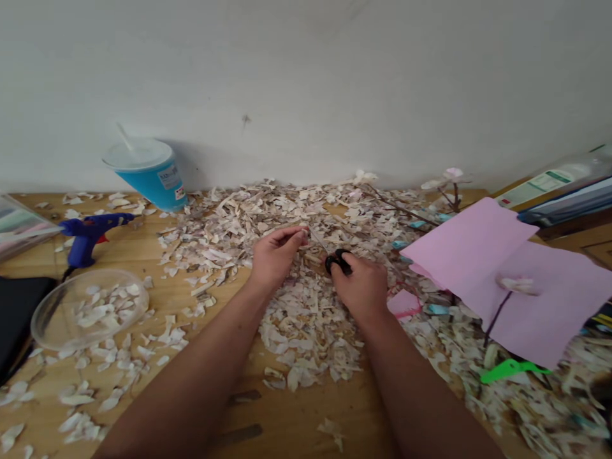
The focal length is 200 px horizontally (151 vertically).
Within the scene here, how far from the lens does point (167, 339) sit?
25.2cm

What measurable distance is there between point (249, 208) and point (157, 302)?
258 millimetres

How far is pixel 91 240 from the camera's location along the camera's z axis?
0.267 meters

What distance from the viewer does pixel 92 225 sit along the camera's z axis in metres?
0.259

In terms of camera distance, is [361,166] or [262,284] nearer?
[262,284]

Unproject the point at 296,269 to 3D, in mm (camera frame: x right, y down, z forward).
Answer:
(-18, 92, 354)

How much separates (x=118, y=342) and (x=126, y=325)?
0.028 metres

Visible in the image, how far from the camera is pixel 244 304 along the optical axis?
25.0 centimetres

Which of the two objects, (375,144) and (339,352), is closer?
(339,352)

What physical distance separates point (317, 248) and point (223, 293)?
0.632 ft

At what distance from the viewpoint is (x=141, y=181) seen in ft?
0.918

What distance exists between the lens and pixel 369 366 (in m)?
0.286

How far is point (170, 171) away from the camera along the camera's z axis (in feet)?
0.949

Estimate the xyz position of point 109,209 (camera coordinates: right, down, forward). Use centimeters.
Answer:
(-38.9, -5.3, 35.1)

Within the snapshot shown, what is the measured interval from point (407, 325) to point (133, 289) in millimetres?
423

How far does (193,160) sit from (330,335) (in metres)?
0.451

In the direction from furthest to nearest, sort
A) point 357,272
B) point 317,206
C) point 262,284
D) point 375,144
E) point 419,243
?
point 375,144
point 317,206
point 419,243
point 357,272
point 262,284

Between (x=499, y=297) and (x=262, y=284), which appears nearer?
(x=262, y=284)

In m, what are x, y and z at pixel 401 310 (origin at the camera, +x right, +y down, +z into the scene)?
(0.149, 0.171, 0.348)

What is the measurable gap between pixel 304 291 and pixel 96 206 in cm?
45.6

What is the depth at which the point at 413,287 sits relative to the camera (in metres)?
0.374

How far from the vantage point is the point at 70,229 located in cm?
23.5

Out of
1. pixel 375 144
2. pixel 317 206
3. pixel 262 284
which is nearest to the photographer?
pixel 262 284
